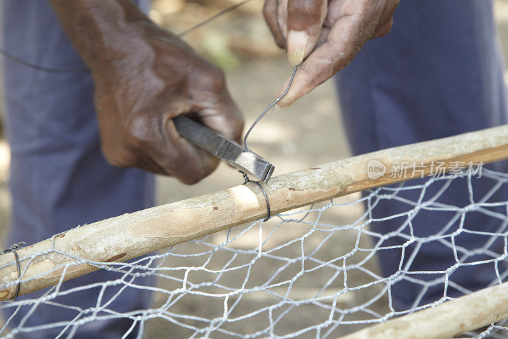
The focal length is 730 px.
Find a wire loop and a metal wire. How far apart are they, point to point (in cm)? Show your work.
Wire loop: pixel (262, 191), depth ≈ 37.9 cm
Metal wire: pixel (268, 109), depth ≈ 42.6 cm
Offset across the image ≈ 4.7 cm
Depth offset = 42.6 − 37.9 = 4.7 cm
Total distance = √(offset across the image² + depth offset²) = √(4.7² + 4.7²) = 6.6 cm
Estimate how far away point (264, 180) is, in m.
0.381
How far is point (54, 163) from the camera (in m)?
0.570
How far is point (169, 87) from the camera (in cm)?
45.5
